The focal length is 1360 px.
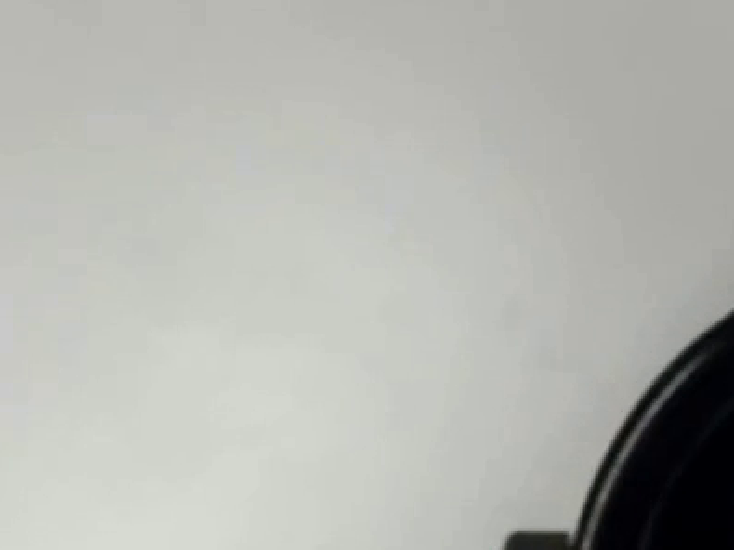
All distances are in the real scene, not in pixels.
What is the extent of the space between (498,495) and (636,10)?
0.323 feet

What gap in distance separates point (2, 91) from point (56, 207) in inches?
0.97

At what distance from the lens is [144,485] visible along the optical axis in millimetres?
295

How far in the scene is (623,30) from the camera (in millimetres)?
262

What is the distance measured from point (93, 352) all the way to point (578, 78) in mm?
114

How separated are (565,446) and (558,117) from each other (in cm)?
6.4

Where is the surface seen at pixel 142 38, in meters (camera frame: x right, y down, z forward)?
(-0.042, -0.046, 0.290)

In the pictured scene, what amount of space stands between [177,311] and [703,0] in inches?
4.79

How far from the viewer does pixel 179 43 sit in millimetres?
288

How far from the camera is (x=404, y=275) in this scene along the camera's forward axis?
0.277 metres

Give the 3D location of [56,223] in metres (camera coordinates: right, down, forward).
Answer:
(-0.060, -0.009, 0.298)

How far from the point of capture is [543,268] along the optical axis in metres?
0.268

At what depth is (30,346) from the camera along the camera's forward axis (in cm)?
30.1

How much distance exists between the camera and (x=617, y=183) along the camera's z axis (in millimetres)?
263

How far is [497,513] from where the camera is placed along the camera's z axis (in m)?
0.273

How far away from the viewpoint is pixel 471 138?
27.1cm

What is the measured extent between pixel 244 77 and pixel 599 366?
90 millimetres

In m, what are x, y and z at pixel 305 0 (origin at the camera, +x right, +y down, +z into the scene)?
(-0.010, -0.052, 0.280)
